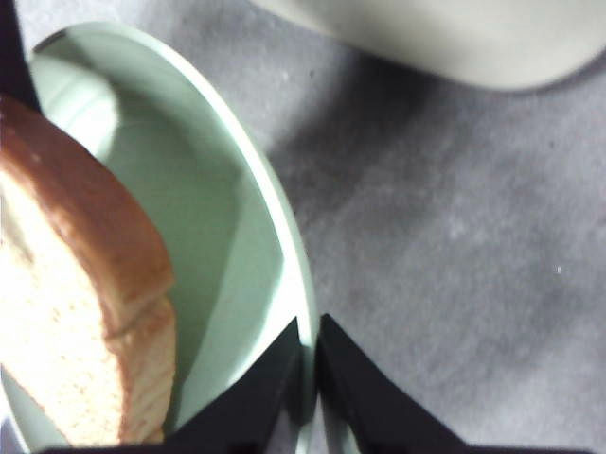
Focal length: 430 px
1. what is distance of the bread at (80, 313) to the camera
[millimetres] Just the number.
127
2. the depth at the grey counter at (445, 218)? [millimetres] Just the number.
229
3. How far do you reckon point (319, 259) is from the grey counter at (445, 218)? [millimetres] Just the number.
76
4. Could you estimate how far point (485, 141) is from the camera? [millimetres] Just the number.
227
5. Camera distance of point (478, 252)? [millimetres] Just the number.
218
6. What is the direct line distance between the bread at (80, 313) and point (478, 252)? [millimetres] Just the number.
179
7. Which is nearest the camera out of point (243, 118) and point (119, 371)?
point (119, 371)
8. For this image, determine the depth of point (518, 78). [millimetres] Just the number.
196
